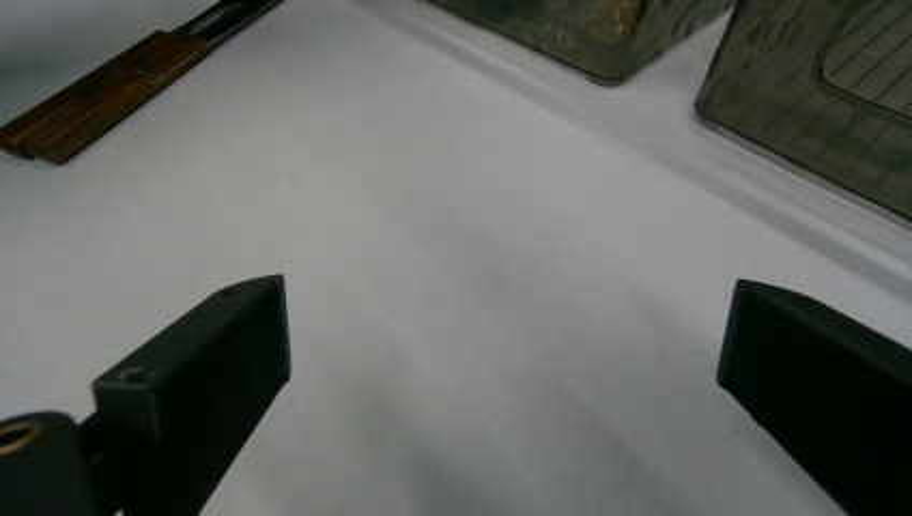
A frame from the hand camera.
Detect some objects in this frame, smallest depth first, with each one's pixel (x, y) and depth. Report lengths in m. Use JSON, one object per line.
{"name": "clear gray plastic container", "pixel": [820, 87], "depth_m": 0.152}
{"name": "brown wooden knife handle", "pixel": [65, 123], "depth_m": 0.203}

